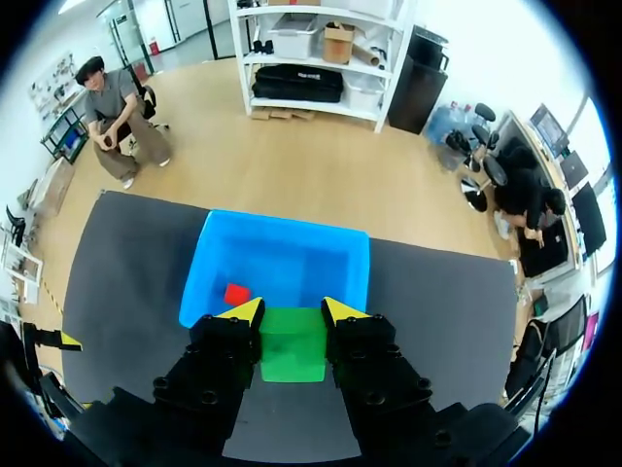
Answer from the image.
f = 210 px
Question: Find the distance between the spot at pixel (229, 120) and the camera. A rough figure will do.
Answer: about 1.6 metres

Question: How far is the spot at pixel (221, 64) from me, looking through this camera? A rough figure will do.
Answer: about 2.2 metres

Question: If I'm looking through this camera, how far away is the spot at pixel (327, 112)? A rough figure will do.
Answer: about 1.6 metres

